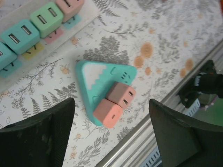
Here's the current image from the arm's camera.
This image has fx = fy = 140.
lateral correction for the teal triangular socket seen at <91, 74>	left
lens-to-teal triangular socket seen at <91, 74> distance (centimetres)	25
